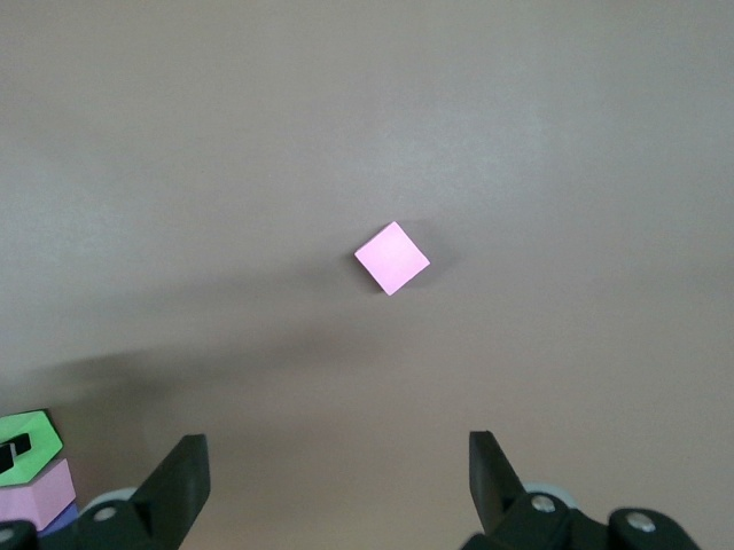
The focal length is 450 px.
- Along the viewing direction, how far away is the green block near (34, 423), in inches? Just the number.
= 21.7
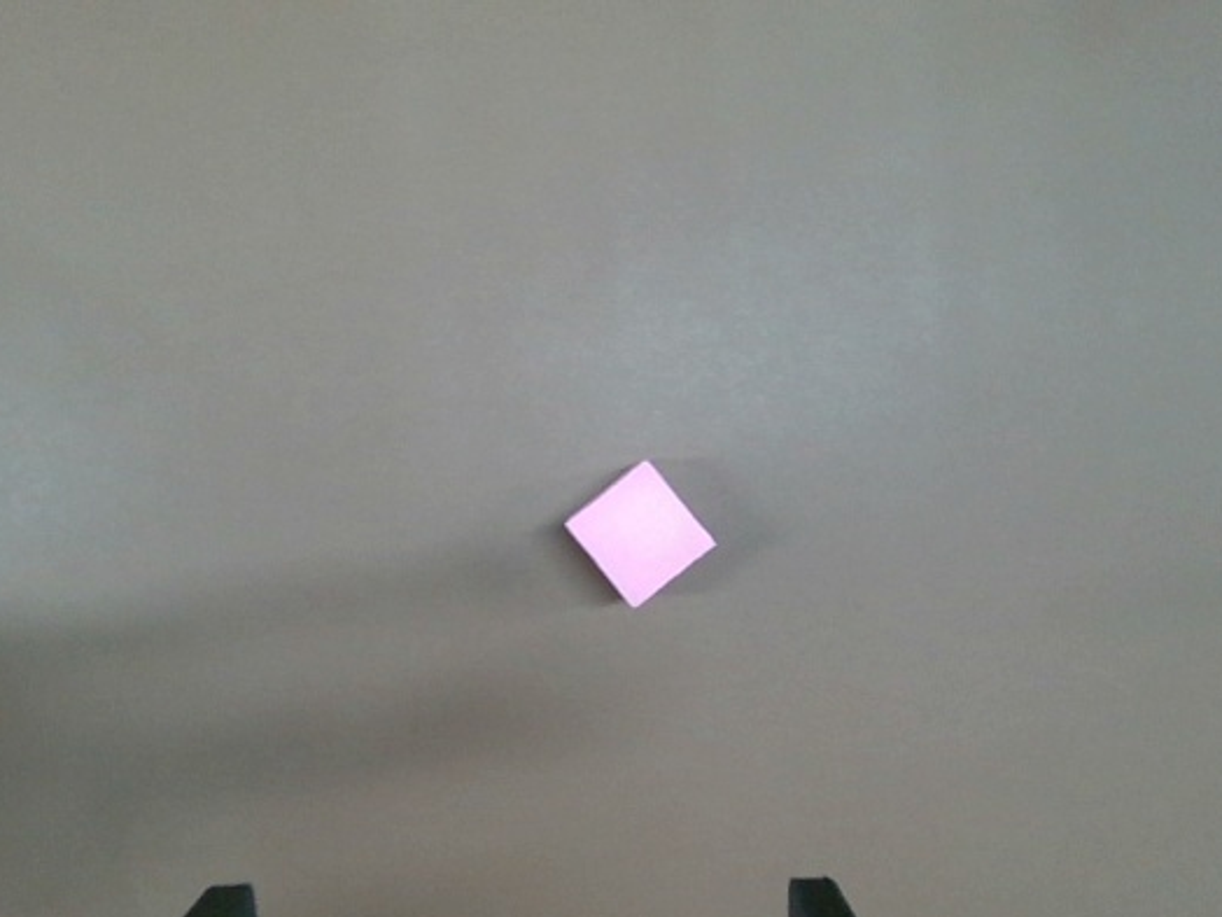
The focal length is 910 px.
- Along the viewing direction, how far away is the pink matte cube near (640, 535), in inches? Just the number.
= 20.1
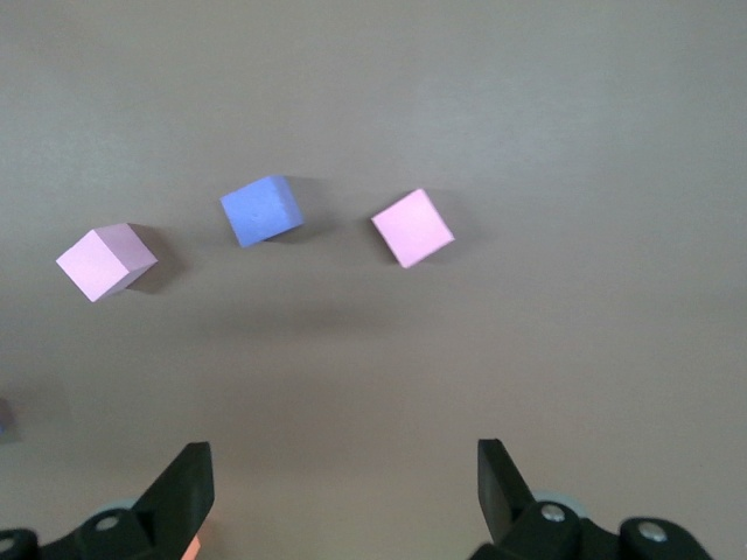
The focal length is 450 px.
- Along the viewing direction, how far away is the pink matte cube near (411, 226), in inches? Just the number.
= 18.2
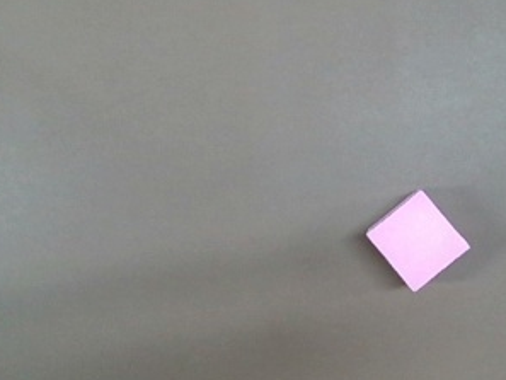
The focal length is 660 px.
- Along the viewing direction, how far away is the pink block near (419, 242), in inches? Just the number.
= 21.3
